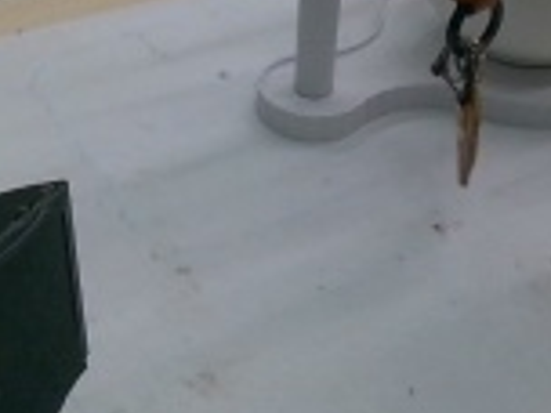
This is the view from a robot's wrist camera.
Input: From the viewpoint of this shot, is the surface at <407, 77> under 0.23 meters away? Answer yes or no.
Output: no
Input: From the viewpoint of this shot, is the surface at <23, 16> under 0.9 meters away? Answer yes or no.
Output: yes
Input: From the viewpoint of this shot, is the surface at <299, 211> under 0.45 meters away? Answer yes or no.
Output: yes
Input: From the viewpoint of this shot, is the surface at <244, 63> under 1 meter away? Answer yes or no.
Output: yes
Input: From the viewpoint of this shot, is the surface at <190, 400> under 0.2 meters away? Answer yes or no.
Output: no
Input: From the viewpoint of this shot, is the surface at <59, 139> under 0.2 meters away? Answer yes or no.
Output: no
